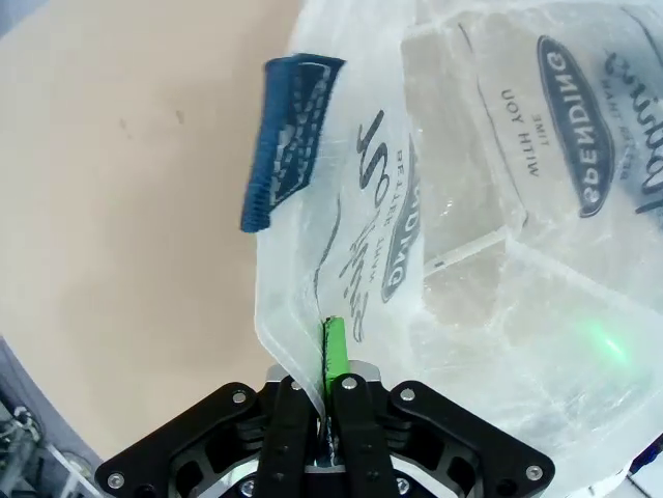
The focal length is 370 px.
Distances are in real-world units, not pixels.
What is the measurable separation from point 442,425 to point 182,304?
1.075 feet

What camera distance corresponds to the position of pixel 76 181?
294 millimetres

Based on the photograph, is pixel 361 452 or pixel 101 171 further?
pixel 101 171

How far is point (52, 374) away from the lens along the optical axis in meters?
0.353

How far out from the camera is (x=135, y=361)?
369mm

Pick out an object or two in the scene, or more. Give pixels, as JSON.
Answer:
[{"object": "bag", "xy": [488, 238]}, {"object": "navy strap handle", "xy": [285, 146]}]

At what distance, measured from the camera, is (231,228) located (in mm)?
343

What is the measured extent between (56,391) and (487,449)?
1.637 ft

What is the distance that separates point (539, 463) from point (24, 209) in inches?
17.62

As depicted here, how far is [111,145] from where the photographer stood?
29.2cm

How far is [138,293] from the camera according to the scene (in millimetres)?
345

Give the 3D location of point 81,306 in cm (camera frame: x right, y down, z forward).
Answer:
(-27.8, 4.3, 33.6)

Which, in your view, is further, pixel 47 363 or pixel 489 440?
pixel 47 363

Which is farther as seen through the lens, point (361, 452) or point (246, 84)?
point (246, 84)

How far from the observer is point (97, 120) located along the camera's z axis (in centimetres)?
28.1

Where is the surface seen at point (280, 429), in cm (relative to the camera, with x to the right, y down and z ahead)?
(-1.5, 4.1, 8.8)

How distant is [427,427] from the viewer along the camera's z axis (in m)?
0.092

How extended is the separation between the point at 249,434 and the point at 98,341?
0.352 meters
